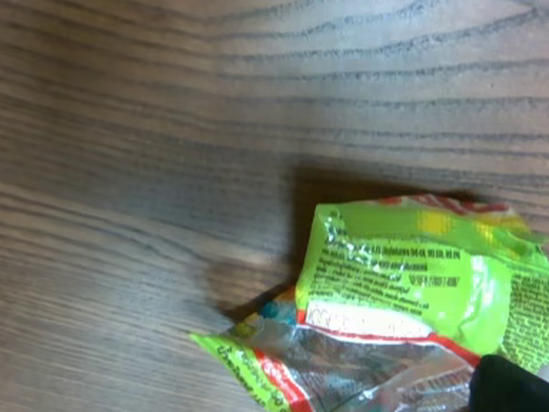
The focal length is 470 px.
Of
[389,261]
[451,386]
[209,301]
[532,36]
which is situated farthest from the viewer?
[209,301]

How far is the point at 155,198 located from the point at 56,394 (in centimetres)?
13.9

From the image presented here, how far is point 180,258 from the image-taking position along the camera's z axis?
0.720 ft

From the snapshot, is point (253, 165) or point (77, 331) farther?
point (77, 331)

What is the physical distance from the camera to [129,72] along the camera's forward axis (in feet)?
0.610

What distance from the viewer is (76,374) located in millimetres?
245

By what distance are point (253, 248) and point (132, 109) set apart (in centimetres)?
8.3

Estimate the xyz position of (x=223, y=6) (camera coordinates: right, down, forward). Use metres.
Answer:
(-0.020, -0.077, 0.179)

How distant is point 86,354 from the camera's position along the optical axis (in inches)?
9.45

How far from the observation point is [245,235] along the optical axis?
216 mm

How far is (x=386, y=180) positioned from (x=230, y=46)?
0.087 meters

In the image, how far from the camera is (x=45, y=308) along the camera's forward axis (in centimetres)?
22.8

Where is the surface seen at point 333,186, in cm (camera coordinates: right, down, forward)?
(2.5, -0.8, 20.9)

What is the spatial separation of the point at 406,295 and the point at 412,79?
8.5 centimetres

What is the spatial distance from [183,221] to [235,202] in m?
0.026

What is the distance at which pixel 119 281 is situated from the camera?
0.733 ft

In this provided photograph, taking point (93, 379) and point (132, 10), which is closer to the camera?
point (132, 10)

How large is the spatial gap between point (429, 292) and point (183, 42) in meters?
0.132

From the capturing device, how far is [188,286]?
22.6cm

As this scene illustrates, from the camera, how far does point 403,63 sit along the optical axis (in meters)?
0.190

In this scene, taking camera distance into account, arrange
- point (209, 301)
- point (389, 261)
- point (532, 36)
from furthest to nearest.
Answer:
point (209, 301)
point (532, 36)
point (389, 261)

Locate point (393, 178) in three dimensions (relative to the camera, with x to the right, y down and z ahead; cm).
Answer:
(5.1, -1.2, 20.8)

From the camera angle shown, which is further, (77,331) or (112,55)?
(77,331)
